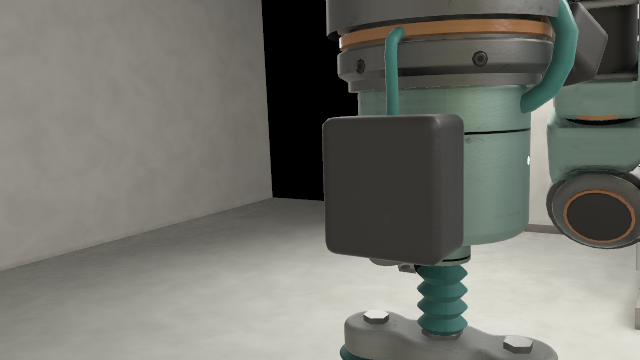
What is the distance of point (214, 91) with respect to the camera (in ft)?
23.380

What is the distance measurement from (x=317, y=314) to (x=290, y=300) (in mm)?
339

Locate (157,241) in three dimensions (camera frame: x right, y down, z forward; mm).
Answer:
(-1697, 642, 5796)

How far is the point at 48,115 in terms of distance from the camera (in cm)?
526.2

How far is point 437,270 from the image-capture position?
174mm

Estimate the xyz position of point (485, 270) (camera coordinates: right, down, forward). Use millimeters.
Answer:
(1296, 709, 4348)

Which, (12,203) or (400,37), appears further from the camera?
(12,203)

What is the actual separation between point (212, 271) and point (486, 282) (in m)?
2.198

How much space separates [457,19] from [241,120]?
7.569 meters

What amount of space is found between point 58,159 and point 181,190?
64.13 inches

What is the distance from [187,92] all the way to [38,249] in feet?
8.241

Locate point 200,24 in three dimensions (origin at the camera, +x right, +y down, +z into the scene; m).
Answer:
(-1.480, -1.926, 6.876)

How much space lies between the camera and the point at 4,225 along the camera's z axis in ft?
16.256

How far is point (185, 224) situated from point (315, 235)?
1762 millimetres

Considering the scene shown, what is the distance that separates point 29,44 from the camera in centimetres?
508.4

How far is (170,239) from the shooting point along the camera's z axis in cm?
585.9

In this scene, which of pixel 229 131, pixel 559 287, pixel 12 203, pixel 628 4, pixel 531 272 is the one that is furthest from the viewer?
pixel 229 131

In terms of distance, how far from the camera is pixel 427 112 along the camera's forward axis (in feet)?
0.487

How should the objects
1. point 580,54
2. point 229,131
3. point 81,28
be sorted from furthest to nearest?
point 229,131
point 81,28
point 580,54

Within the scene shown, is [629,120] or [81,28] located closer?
[629,120]

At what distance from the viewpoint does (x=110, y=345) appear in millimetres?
3263

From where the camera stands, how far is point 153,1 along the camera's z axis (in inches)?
246.20

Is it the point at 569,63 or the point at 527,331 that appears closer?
the point at 569,63
